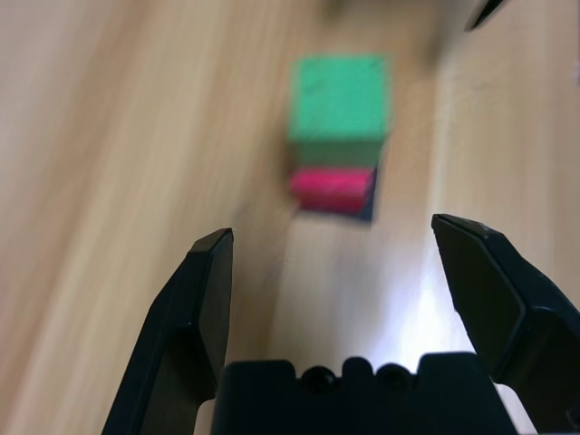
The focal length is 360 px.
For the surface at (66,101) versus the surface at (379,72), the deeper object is the surface at (66,101).
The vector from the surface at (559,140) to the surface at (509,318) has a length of 20.5 cm.
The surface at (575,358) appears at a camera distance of 6.7 cm.
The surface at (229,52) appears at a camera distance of 26.4 cm.
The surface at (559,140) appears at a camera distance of 22.6 cm.
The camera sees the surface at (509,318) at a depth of 7.9 cm.
